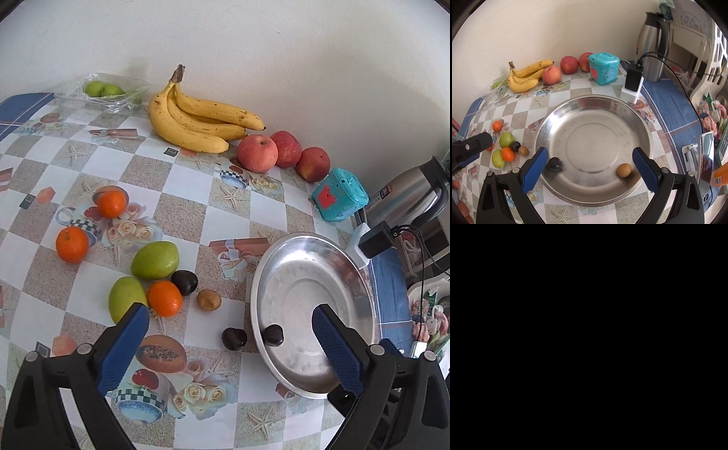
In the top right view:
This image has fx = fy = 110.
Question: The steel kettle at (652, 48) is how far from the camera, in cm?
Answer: 25.8 centimetres

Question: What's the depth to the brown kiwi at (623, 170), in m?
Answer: 0.160 metres

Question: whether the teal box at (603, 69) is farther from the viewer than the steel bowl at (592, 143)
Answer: yes

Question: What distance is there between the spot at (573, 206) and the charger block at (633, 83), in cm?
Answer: 30.4 centimetres

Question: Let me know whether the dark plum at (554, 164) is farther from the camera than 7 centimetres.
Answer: yes

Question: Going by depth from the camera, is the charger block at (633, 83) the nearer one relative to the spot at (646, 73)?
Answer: yes

